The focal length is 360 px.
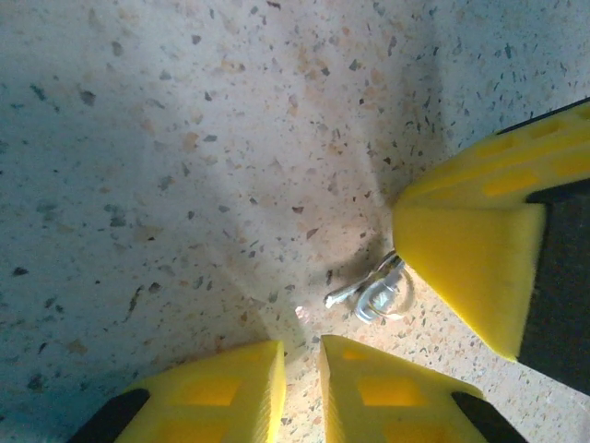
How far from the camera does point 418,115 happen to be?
10.2cm

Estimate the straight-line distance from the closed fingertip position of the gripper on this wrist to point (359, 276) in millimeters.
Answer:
27

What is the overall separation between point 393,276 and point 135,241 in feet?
0.224

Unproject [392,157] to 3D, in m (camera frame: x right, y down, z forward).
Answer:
(0.027, -0.018, 0.100)

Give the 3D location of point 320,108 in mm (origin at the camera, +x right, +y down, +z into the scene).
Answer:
(6, -26, 84)

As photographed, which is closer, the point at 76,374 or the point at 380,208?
the point at 76,374

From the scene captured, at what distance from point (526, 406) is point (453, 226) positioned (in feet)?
0.576

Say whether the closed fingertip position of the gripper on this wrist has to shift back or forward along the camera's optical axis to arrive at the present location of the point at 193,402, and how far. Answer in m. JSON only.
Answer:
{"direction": "back", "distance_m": 0.025}

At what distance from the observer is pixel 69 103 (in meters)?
0.059

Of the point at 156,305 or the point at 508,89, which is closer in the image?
the point at 156,305

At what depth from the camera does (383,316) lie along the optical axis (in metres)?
0.111

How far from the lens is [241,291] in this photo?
0.083 m

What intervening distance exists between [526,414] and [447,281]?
169 millimetres

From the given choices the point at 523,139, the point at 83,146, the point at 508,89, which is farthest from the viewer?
the point at 508,89

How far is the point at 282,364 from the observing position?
3.57 inches

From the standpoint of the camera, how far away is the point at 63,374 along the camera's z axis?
0.066 meters

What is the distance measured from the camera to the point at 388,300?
0.354ft

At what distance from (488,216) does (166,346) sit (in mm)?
70

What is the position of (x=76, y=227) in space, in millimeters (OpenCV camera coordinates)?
(-38, 1, 63)

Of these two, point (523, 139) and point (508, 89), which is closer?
point (523, 139)

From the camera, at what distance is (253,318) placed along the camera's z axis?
0.086 metres

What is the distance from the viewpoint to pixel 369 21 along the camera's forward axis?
87 millimetres

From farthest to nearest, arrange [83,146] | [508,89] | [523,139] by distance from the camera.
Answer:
[508,89]
[523,139]
[83,146]

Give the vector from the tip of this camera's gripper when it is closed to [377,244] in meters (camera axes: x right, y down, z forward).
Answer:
(0.023, -0.028, 0.011)

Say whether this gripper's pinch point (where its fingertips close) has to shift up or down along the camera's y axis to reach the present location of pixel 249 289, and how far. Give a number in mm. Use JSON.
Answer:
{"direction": "up", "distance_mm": 18}

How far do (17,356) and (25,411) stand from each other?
1.1cm

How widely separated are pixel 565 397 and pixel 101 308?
0.271 meters
